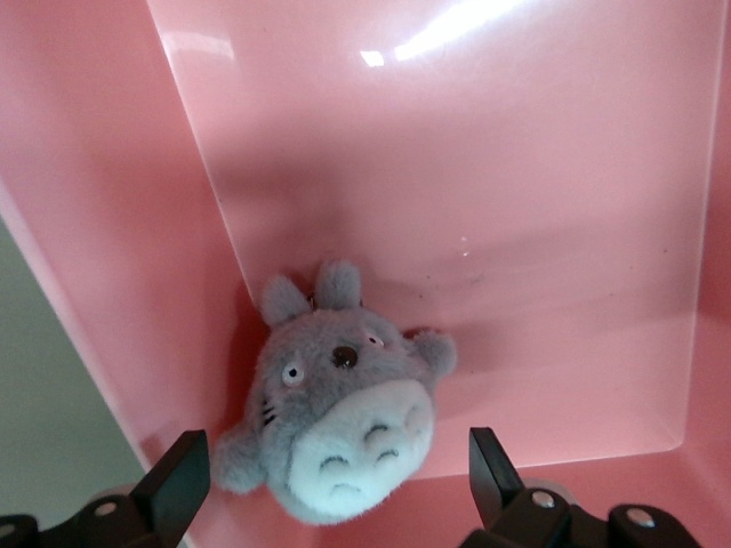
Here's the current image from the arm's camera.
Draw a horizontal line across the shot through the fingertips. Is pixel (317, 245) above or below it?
above
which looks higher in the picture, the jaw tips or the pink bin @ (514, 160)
the pink bin @ (514, 160)
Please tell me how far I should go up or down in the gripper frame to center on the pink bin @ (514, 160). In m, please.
0.106 up
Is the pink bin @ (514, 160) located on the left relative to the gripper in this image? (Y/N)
N
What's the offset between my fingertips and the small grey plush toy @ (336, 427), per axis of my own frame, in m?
0.001 to the left, 0.001 up, 0.004 forward
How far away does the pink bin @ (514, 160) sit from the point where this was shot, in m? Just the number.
0.191
